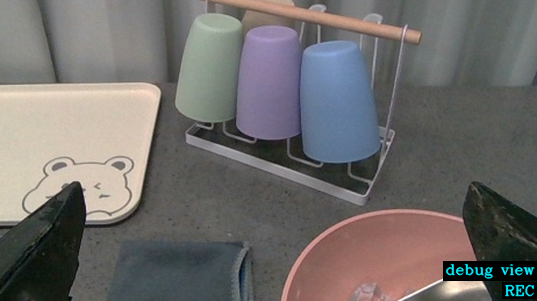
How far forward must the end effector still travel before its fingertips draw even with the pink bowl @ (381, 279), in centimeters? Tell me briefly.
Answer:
16.0 centimetres along the approach axis.
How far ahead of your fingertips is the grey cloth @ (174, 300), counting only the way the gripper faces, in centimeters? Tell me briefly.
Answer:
About 17.1 centimetres along the axis.
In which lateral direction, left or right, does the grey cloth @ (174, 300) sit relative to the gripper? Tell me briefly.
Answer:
Pretty sure it's left.
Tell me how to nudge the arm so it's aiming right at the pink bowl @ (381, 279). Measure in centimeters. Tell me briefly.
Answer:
That's 11.1 centimetres to the right and 23.6 centimetres down.
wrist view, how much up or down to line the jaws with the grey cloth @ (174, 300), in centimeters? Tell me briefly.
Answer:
The grey cloth @ (174, 300) is 27.8 centimetres down.
